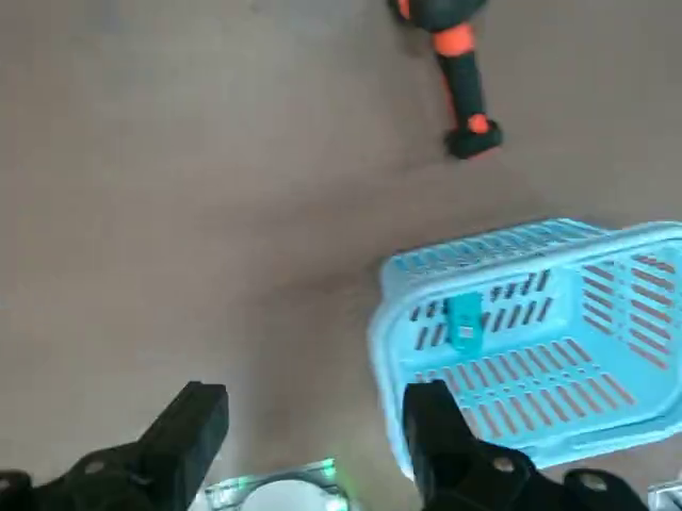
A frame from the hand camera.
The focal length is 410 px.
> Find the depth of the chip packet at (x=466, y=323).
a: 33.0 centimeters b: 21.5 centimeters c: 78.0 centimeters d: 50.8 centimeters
d
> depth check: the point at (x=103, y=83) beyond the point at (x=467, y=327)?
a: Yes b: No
b
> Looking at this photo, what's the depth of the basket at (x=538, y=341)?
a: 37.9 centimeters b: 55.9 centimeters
b
